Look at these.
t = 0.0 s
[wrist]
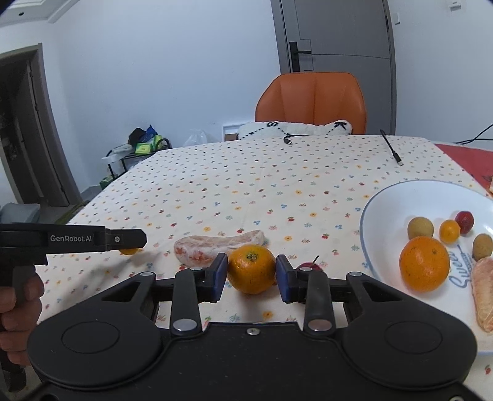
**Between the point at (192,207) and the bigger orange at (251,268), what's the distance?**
~19.2 cm

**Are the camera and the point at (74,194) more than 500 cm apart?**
No

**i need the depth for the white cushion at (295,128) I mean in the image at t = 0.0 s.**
~86.2 cm

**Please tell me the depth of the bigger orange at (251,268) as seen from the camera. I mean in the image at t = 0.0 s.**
~13.1 cm

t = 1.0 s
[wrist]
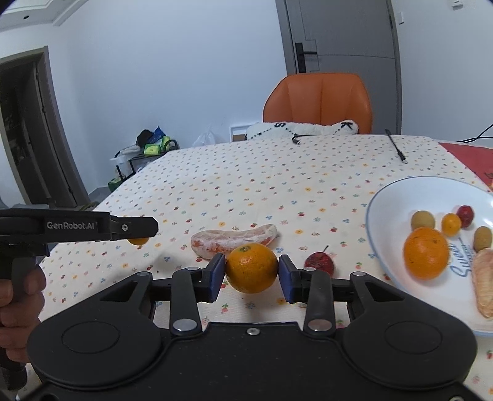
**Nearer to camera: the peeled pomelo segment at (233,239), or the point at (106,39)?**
The peeled pomelo segment at (233,239)

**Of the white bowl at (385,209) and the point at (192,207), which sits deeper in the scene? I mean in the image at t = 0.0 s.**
The point at (192,207)

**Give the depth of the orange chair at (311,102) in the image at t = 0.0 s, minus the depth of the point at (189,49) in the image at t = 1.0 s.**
-58.7 cm

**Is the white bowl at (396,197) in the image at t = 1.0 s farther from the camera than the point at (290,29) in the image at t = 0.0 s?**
No

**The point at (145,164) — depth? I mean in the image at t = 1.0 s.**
~186.8 cm

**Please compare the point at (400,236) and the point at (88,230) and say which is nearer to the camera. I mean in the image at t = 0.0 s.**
The point at (88,230)

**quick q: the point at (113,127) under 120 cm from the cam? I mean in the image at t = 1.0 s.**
No

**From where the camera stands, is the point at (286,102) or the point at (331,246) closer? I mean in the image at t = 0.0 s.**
The point at (331,246)

